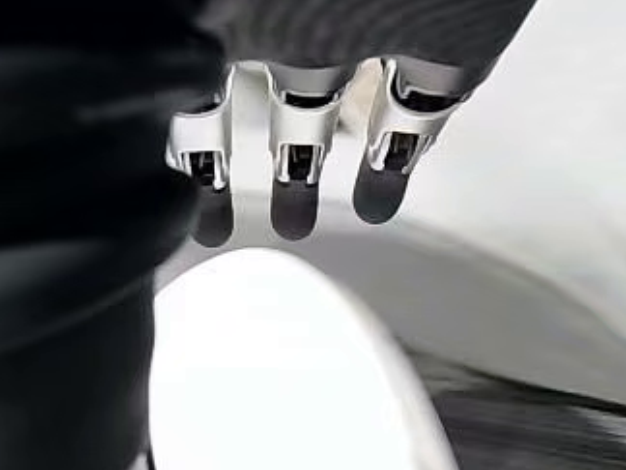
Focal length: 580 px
Q: Is the distance from the camera to the point at <491, 41> smaller than the distance from the camera to the point at <149, 118>? True or false?
A: false
Q: What is the distance between the camera and the point at <244, 14>?
A: ~7 cm
Q: camera to the point at <397, 80> distance pls
A: ~12 cm
Q: From the camera's point of view, is the point at <468, 269> or the point at <371, 178> farther away?
A: the point at <468, 269>
Q: Checking: how far is the point at <489, 240> from my camera right now?
A: ~34 cm
